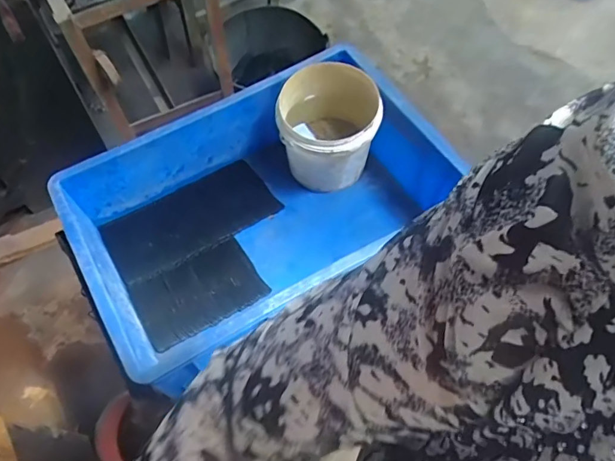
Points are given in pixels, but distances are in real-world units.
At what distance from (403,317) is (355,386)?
38 mm

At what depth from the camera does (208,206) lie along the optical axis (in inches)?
32.53

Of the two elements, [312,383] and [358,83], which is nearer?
[312,383]

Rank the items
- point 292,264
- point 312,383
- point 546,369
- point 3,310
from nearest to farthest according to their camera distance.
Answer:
point 546,369 → point 312,383 → point 292,264 → point 3,310

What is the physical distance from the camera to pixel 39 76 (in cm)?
112.9

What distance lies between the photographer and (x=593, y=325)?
13.8 centimetres

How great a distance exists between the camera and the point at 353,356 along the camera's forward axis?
0.658 feet

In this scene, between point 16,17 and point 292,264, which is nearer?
point 292,264

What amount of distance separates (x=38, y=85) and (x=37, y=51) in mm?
78

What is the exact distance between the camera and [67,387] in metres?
1.292

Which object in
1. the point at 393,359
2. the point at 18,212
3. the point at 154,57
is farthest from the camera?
the point at 154,57

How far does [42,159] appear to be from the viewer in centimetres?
120.8

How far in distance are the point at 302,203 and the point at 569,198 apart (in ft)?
2.319

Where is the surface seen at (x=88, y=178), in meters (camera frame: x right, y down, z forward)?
(-0.332, -0.079, 0.700)

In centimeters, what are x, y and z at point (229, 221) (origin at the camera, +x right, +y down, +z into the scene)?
(-13.4, -1.5, 80.3)

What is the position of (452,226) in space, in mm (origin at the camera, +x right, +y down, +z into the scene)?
(54, -1, 179)

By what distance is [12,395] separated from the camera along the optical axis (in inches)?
49.46

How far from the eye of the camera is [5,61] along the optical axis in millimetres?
1033

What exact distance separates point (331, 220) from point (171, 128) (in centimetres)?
31.1

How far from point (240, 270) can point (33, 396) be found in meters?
0.935

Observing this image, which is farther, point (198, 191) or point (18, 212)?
point (18, 212)

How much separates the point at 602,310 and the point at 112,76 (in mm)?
1224

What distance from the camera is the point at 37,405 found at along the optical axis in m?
1.253
